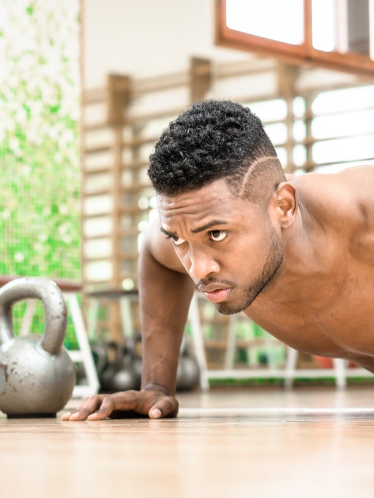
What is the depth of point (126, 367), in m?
4.64
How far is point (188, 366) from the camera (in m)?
4.84
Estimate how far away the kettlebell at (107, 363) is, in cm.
473.4
